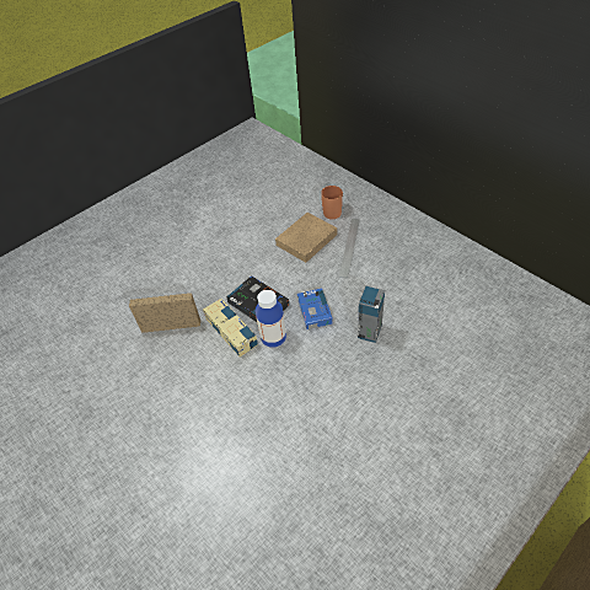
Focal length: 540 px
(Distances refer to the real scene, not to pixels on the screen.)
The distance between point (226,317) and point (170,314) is 99 millimetres.
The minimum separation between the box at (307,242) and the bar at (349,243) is 23 millimetres.
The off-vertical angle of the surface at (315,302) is 90°.
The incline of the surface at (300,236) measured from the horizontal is 0°.
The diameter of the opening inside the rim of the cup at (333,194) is 44 millimetres.
